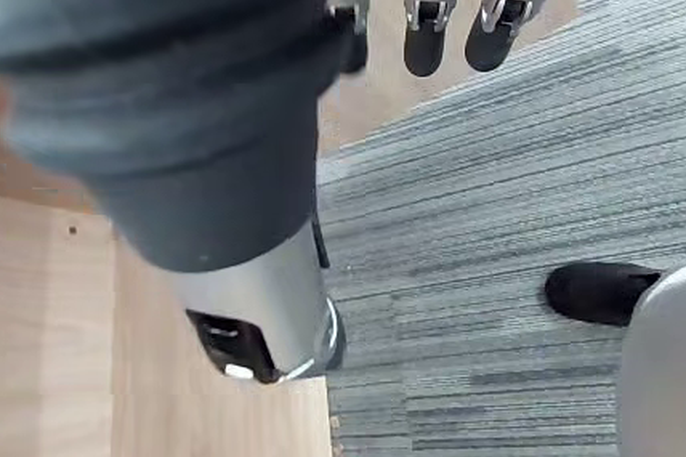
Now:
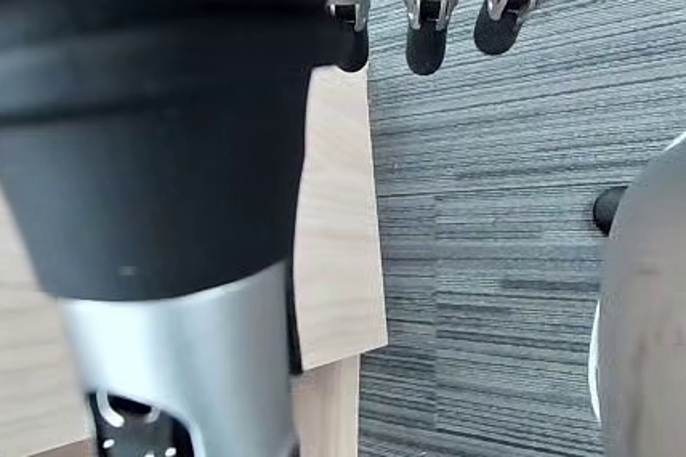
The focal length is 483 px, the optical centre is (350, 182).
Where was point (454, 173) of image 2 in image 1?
[407, 270]
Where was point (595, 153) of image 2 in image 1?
[537, 236]
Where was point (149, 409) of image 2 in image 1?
moved
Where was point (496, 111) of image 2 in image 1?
[438, 204]
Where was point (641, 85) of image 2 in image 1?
[567, 168]
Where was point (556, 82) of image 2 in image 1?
[489, 173]
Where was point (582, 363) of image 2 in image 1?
out of view
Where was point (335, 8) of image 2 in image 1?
on the gripper
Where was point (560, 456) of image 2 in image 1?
out of view
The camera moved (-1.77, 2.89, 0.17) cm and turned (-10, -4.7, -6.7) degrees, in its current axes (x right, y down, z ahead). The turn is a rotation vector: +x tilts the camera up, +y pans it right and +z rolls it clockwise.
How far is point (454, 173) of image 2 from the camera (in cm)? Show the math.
Same point in image 1: (407, 270)
Lens distortion: small
Corrected for the turn = (407, 270) rotated by (10, 4.7, 6.7) degrees = (441, 194)
Disparity in y = 194 - 173 = 21 px
Pixels from centre = 194 - 182 = 12 px
Depth = (focal length * move down - pixels from centre * move ahead) / disparity = (483 * 2.89 - 12 * 0.17) / 21 = (1395.87 - 2.04) / 21 = 1393.83 / 21 = 66.4 cm
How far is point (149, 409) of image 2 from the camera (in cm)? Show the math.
Same point in image 1: it moved, so can't triangulate
Depth by eye ~ 6.0 cm
